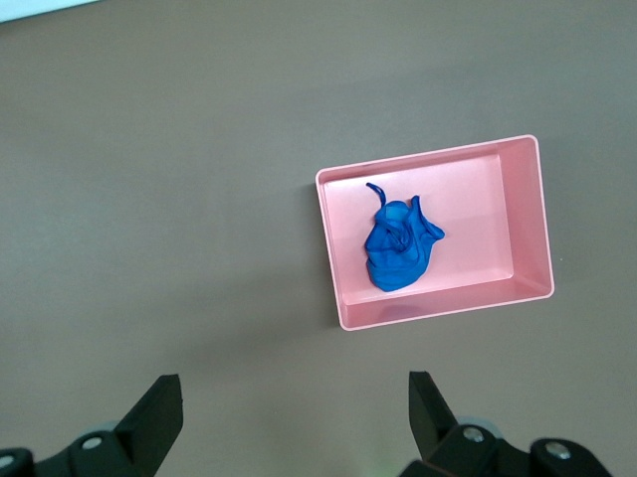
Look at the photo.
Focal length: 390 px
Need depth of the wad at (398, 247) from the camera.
0.628 m
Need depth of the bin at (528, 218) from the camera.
0.588 m
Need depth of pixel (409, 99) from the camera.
0.627 m
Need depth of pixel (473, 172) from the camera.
0.639 m
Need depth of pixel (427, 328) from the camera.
0.668 m
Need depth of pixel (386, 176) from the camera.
0.642 m
